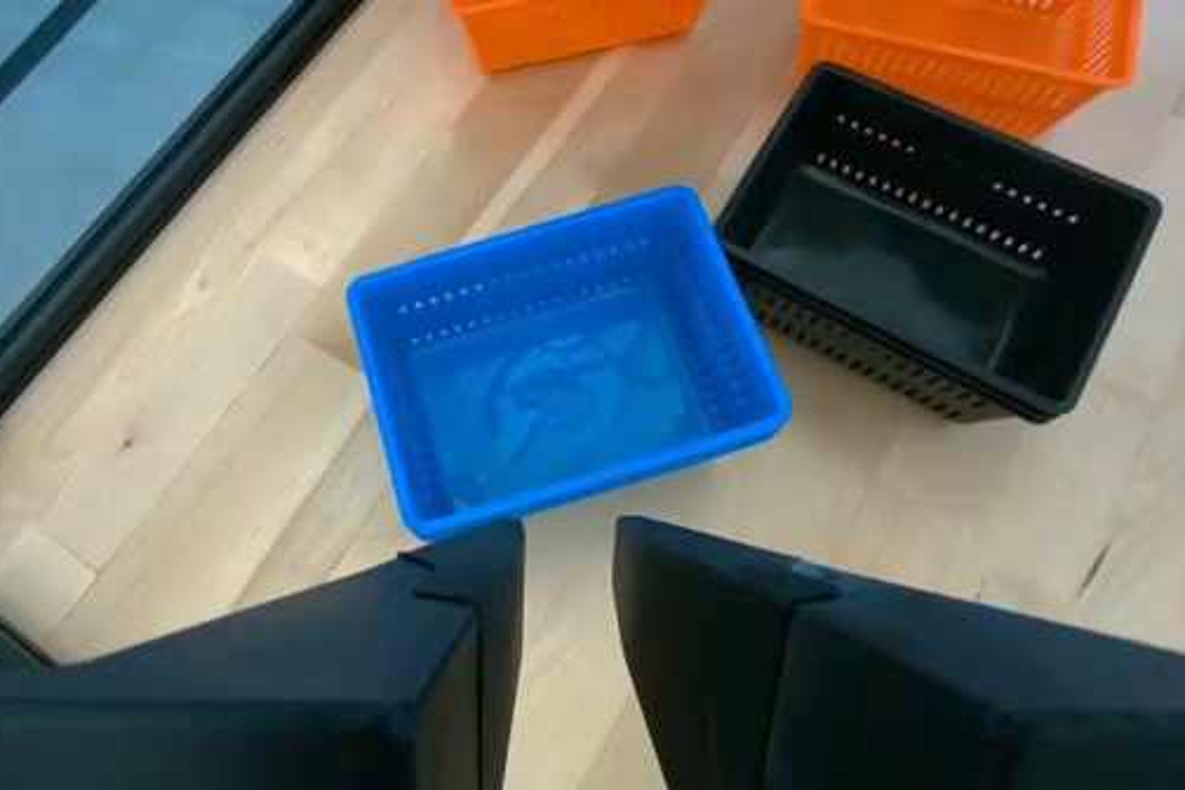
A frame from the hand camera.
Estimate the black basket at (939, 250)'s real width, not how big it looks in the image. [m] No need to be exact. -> about 0.16 metres
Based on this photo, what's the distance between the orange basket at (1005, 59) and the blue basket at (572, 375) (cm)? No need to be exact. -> about 27 centimetres
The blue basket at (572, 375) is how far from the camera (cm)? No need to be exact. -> about 37 centimetres
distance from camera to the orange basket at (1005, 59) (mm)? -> about 377 millimetres
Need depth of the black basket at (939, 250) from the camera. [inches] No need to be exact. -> about 15 inches
